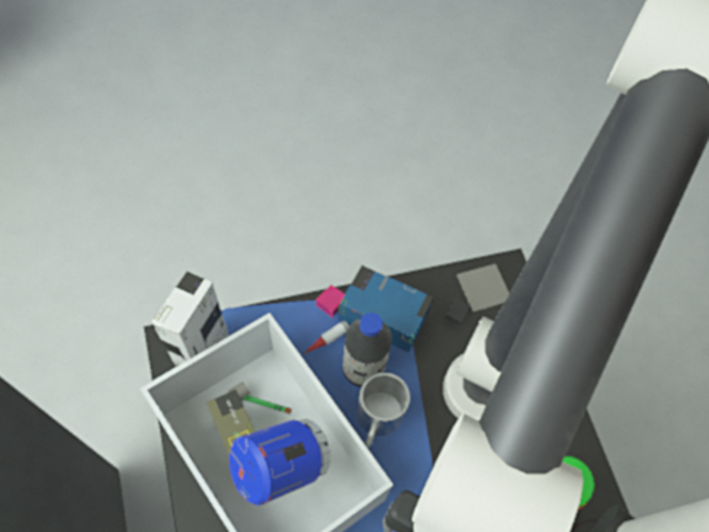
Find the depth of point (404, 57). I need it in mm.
Its depth is about 2519 millimetres.
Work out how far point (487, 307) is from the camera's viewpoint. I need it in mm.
I'd say 1128 millimetres.
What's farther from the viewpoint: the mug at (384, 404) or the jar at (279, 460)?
It's the mug.
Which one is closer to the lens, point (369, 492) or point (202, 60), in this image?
The nearer one is point (369, 492).
